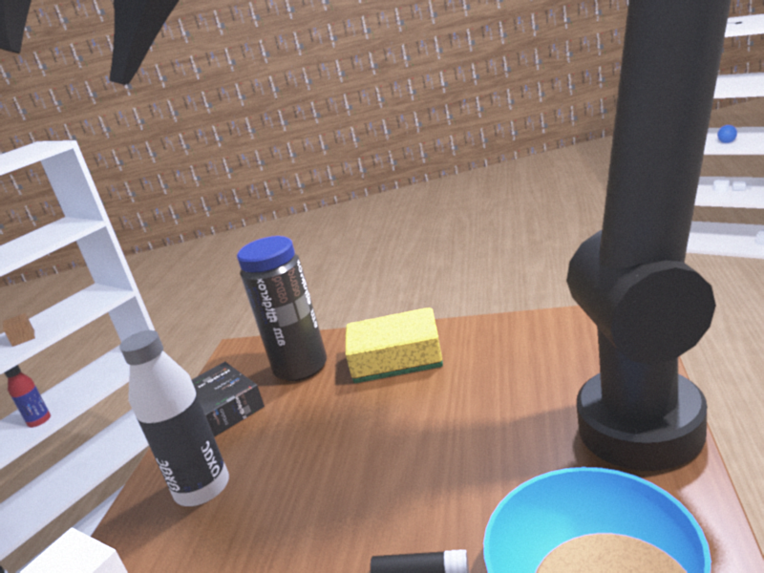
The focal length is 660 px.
Looking at the sponge located at (392, 346) and the bottle located at (173, 421), what sits nearer the lens is the bottle.
The direct distance between the jar located at (282, 307) and the sponge located at (392, 346) works out to 11.6 cm.
The depth of the point at (575, 281) is 49.1 cm.
The distance from the camera to the jar located at (282, 307) comes out to 65.3 cm.
